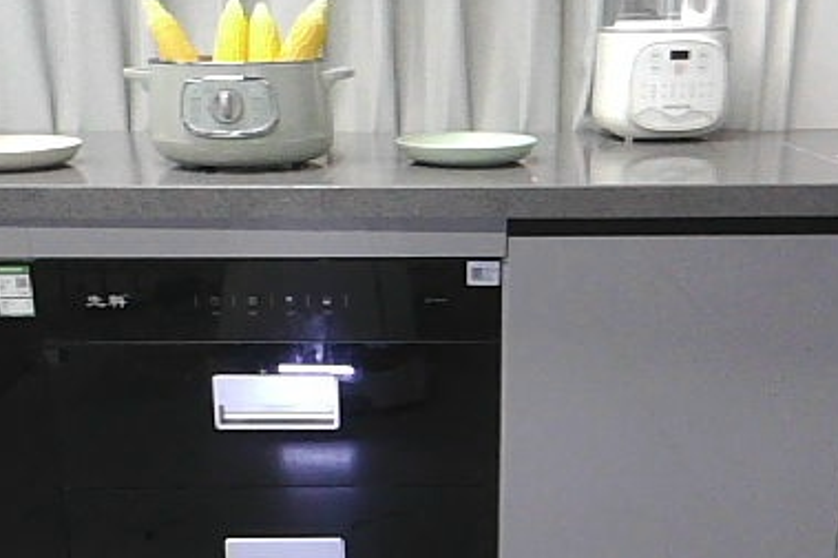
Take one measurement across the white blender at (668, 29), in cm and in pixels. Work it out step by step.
Actual span ~ 19.3 cm
Opposite edges: (600, 29), (726, 29)
Span in pixels = 726 - 600 = 126 px
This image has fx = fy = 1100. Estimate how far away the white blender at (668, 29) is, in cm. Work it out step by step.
Depth = focal length * actual span / span in pixels = 1100 * 19.3 / 126 = 168.5 cm
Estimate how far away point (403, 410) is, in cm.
144.9
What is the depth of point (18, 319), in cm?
139.9
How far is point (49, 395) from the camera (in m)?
1.436
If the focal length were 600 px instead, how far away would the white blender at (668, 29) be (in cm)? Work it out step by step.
Depth = focal length * actual span / span in pixels = 600 * 19.3 / 126 = 91.9 cm
